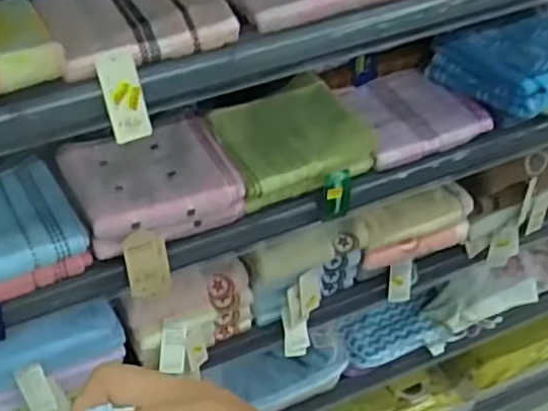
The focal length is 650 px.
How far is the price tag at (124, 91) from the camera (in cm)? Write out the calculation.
Edge pixels: (110, 52), (135, 140)
True size ≈ 8.5 cm
Size in pixels = √((135 − 110)² + (140 − 52)²) = 91 px
Depth = focal length × true size ÷ size in pixels = 650 × 8.5 ÷ 91 = 60.7 cm
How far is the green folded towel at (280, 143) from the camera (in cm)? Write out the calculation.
Edge pixels: (236, 168), (361, 118)
True size ≈ 17.6 cm
Size in pixels = √((361 − 236)² + (168 − 118)²) = 135 px
Depth = focal length × true size ÷ size in pixels = 650 × 17.6 ÷ 135 = 84.7 cm
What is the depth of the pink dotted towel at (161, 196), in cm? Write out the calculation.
Edge pixels: (76, 205), (231, 161)
True size ≈ 19.9 cm
Size in pixels = √((231 − 76)² + (205 − 161)²) = 161 px
Depth = focal length × true size ÷ size in pixels = 650 × 19.9 ÷ 161 = 80.3 cm
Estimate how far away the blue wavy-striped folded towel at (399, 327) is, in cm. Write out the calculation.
Edge pixels: (347, 370), (447, 334)
True size ≈ 21.7 cm
Size in pixels = √((447 − 347)² + (370 − 334)²) = 106 px
Depth = focal length × true size ÷ size in pixels = 650 × 21.7 ÷ 106 = 133.1 cm
